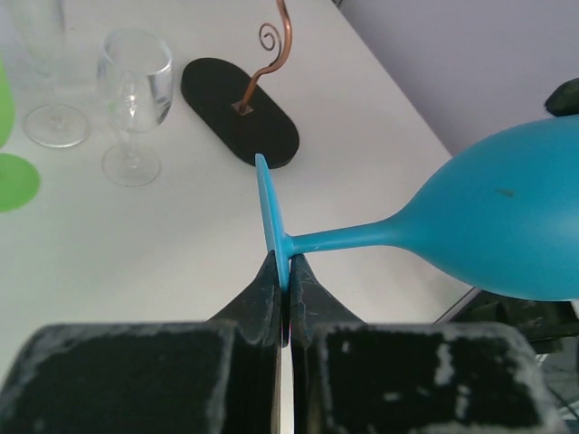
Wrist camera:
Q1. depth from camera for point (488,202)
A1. Approximately 12.7 centimeters

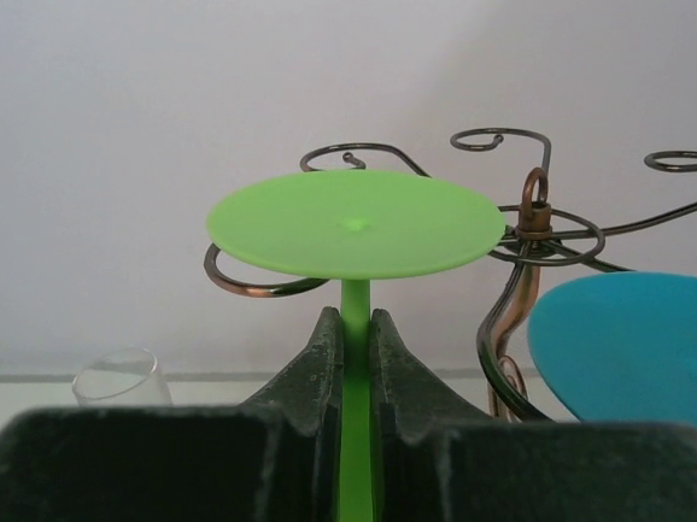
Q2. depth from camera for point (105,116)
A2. Approximately 51.8 centimeters

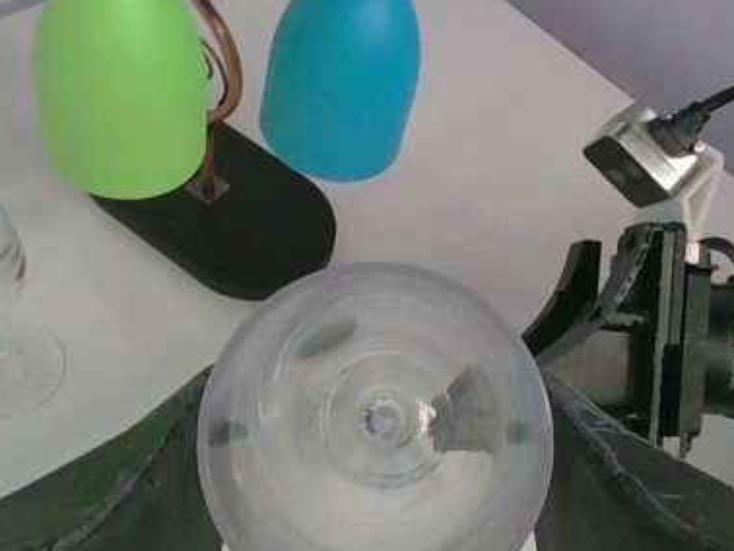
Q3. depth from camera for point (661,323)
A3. Approximately 29.2 centimeters

